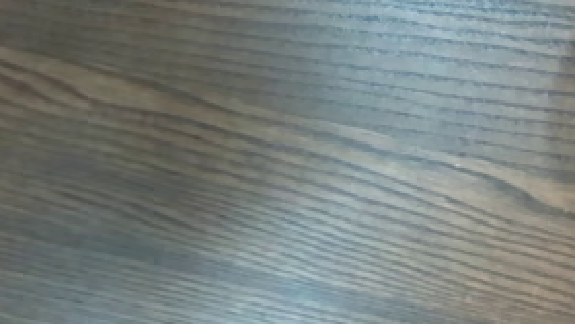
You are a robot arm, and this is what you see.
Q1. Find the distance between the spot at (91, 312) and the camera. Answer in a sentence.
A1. The spot at (91, 312) lies at roughly 300 mm from the camera.

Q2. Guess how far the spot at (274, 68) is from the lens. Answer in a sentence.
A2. The distance between the lens and the spot at (274, 68) is 276 mm.

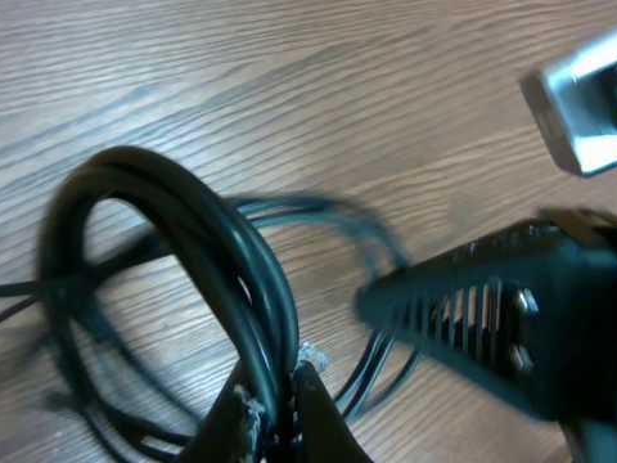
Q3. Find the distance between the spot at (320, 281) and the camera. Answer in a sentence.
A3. The spot at (320, 281) lies at roughly 346 mm from the camera.

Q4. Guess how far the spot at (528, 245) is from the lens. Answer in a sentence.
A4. The distance between the lens and the spot at (528, 245) is 145 mm.

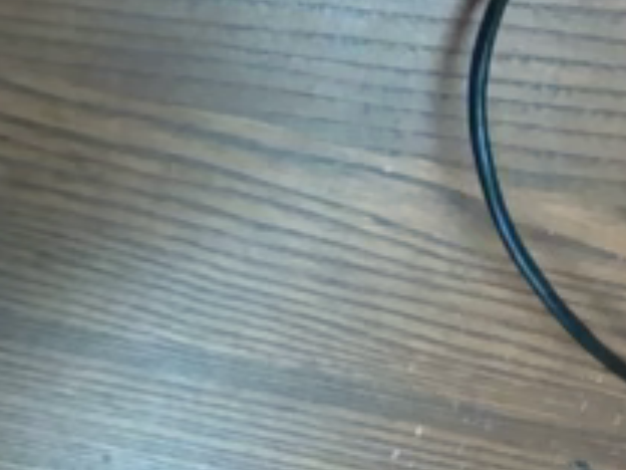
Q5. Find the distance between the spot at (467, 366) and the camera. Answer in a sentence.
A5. The spot at (467, 366) lies at roughly 318 mm from the camera.

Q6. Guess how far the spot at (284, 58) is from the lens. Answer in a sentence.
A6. The distance between the lens and the spot at (284, 58) is 277 mm.

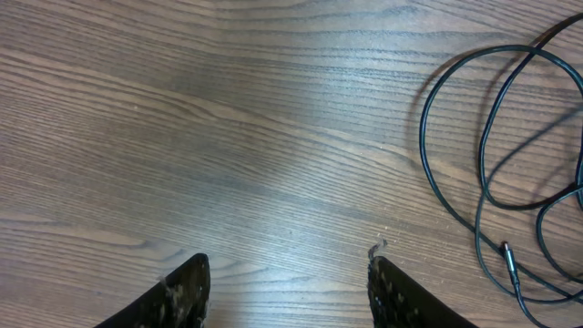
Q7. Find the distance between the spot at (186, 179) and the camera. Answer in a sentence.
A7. The spot at (186, 179) lies at roughly 292 mm from the camera.

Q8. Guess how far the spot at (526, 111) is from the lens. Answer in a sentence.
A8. The distance between the lens and the spot at (526, 111) is 274 mm.

